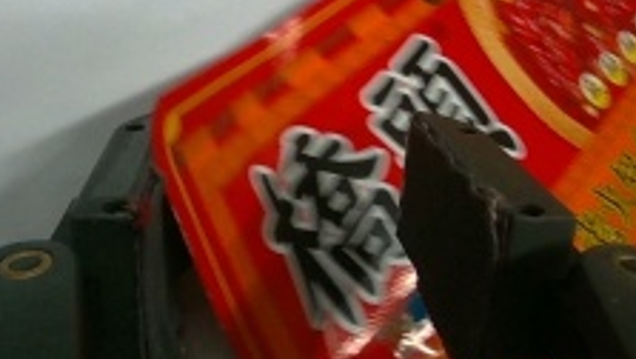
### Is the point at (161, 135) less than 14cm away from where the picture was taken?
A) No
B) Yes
B)

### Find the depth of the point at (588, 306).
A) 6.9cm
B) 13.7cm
A)

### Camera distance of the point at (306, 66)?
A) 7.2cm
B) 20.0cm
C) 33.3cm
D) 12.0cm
D)

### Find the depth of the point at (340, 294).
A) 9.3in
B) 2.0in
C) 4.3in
C)

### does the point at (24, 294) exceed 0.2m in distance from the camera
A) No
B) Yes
A)

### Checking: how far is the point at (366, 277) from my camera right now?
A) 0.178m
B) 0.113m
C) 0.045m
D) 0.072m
B)

